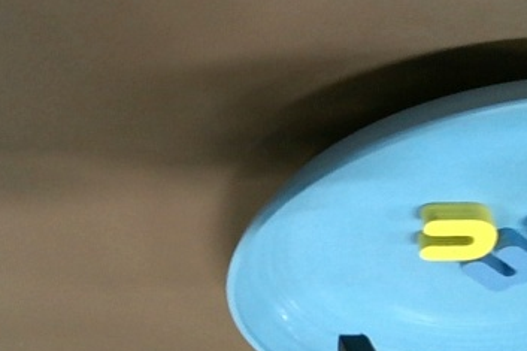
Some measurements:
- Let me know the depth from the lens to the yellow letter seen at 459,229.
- 19.2 cm
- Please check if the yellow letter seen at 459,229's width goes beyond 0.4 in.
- yep
